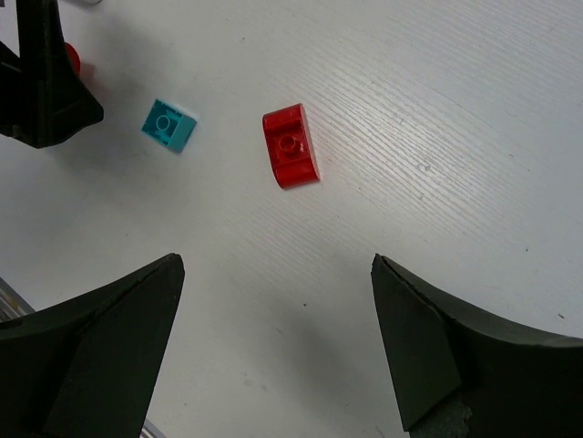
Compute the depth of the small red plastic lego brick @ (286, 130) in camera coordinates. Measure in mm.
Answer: Approximately 277 millimeters.
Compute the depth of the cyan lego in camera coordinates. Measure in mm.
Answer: Approximately 312 millimeters.
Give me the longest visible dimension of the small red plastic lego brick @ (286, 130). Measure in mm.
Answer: Approximately 59 millimeters.
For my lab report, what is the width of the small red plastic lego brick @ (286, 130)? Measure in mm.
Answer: Approximately 34 millimeters.
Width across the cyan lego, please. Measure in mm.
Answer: Approximately 38 millimeters.
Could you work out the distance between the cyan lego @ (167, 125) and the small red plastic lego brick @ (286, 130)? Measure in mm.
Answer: Approximately 112 millimeters.
